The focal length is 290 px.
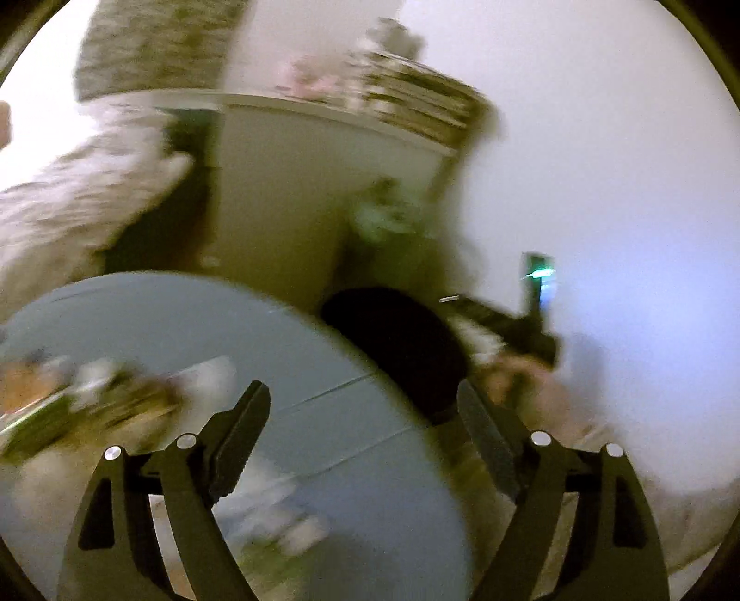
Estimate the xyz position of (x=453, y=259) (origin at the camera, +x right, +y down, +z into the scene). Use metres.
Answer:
(0.228, -0.129, 0.703)

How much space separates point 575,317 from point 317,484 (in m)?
0.47

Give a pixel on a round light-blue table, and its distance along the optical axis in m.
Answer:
(287,342), 0.286 m

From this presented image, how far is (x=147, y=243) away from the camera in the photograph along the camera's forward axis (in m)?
0.70

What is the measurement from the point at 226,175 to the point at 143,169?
0.46 m

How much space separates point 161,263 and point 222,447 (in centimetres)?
107.3

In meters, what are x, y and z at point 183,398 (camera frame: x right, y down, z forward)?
(-0.154, 0.076, 0.200)

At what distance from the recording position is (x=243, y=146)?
1.713 feet

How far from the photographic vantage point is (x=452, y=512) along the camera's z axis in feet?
0.65

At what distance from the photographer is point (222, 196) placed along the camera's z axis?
0.59 metres

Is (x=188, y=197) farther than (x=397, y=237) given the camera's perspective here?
Yes

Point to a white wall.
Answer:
[601, 162]

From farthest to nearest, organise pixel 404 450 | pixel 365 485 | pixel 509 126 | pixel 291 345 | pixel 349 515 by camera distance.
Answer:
pixel 509 126 → pixel 291 345 → pixel 404 450 → pixel 365 485 → pixel 349 515

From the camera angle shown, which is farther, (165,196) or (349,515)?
(165,196)

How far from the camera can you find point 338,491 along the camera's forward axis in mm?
191

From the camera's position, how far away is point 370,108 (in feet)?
2.09

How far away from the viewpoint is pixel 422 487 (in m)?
0.21

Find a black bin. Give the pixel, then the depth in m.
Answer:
(407, 342), 0.532 m

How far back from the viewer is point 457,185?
2.239 ft

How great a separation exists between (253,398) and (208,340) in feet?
0.62
